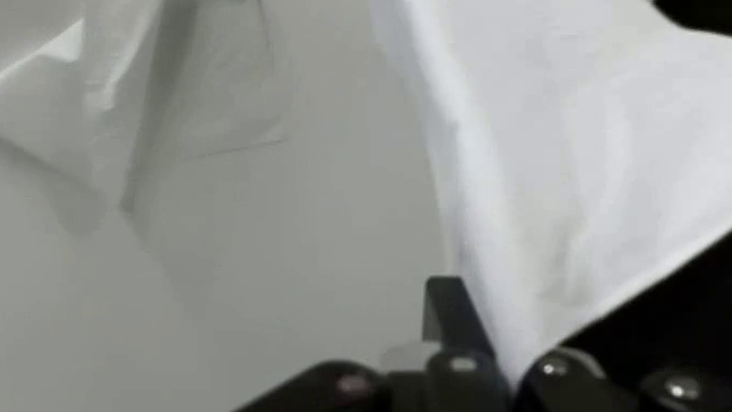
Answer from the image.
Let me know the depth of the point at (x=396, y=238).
around 59.2 cm
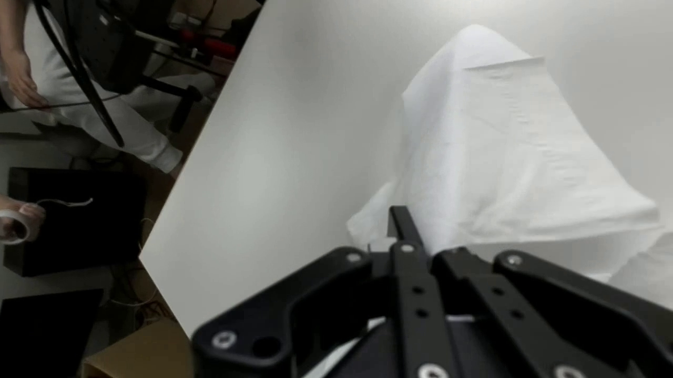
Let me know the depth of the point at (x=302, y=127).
around 43.0 cm
